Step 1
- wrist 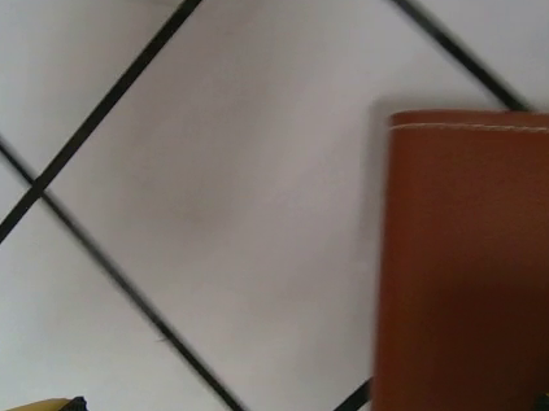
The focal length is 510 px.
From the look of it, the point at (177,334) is 13 centimetres from the camera.
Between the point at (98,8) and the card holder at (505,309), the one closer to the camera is the card holder at (505,309).
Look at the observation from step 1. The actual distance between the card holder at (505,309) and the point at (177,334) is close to 8 centimetres.
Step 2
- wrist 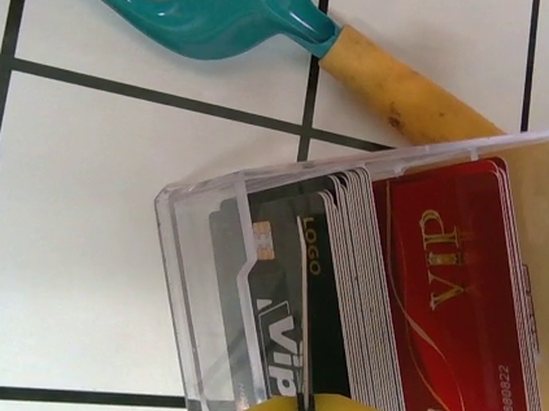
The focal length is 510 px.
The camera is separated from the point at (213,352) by 17 centimetres.
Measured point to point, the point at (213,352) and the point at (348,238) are 7 centimetres apart.
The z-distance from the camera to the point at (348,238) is 13 centimetres.
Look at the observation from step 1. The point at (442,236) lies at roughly 11 centimetres from the camera.
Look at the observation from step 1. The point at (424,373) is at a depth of 11 centimetres.
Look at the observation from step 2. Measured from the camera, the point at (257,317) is 15 centimetres away.
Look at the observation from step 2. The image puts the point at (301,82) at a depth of 19 centimetres.
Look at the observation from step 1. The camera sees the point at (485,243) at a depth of 11 centimetres.
